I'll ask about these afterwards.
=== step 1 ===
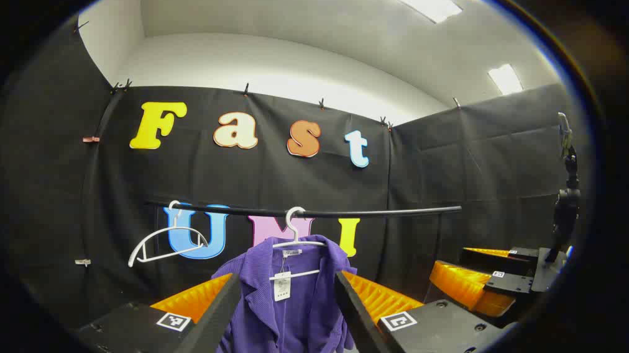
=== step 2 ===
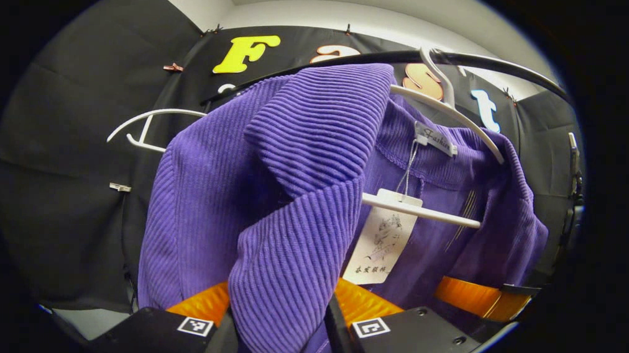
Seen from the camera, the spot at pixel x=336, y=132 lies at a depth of 88 mm.
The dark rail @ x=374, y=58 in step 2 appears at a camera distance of 176 mm.
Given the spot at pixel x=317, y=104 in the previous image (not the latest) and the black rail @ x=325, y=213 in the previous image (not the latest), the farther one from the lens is the spot at pixel x=317, y=104 in the previous image (not the latest).
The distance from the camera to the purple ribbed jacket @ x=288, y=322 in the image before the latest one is 414 mm.
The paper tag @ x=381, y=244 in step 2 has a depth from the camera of 136 mm.
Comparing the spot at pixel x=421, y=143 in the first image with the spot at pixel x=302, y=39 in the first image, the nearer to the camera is the spot at pixel x=421, y=143 in the first image.
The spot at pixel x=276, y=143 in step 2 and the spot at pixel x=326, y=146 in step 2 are 23 mm apart.
